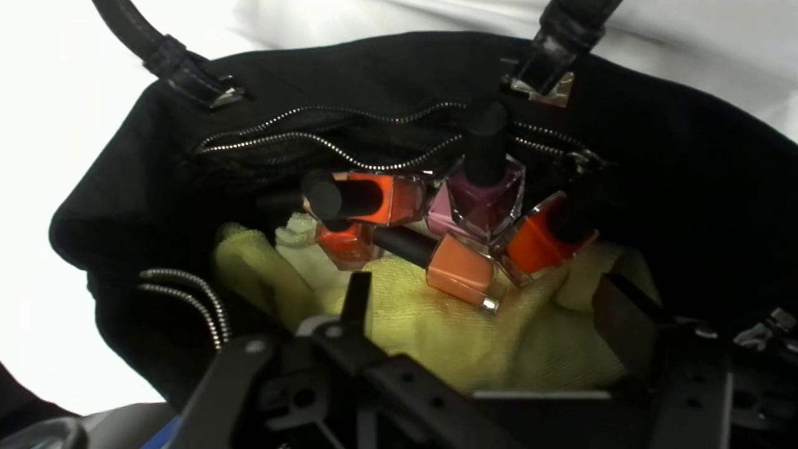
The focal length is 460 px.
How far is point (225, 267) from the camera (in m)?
0.28
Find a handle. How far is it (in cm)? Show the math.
Location: (173, 63)
Opposite edges: (150, 71), (175, 38)
Apparent size = sqrt((175 - 150)**2 + (71 - 38)**2) = 41 px
True size ~ 1.6 cm
Distance = focal length * true size / apparent size = 460 * 1.6 / 41 = 18.0 cm
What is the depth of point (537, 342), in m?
0.23
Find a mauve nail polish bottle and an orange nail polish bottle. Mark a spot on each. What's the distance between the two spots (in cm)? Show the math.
Mauve nail polish bottle: pixel (486, 176), depth ~ 19.5 cm
Orange nail polish bottle: pixel (345, 241), depth ~ 24.6 cm
Difference in the image plane ~ 7.3 cm
Depth difference = 24.6 - 19.5 = 5.1 cm
Straight-line distance = sqrt(difference in the image plane**2 + depth difference**2) = sqrt(7.3**2 + 5.1**2) = 8.9 cm
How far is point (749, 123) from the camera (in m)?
0.13
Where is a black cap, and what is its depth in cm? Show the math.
Location: (400, 241)
Opposite edges: (375, 229), (432, 255)
Apparent size = sqrt((432 - 375)**2 + (255 - 229)**2) = 63 px
True size ~ 3.4 cm
Distance = focal length * true size / apparent size = 460 * 3.4 / 63 = 24.8 cm
